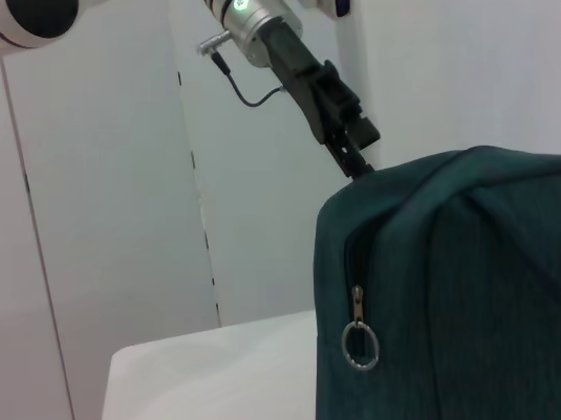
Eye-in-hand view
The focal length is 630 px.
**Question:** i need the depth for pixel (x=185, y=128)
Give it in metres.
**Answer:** 1.573m

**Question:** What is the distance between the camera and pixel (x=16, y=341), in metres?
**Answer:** 1.597m

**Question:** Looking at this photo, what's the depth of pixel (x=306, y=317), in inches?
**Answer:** 31.7in

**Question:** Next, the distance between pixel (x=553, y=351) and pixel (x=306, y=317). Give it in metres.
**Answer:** 0.443m

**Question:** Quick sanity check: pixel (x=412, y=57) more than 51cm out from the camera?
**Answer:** yes

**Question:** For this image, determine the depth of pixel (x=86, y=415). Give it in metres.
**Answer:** 1.656m

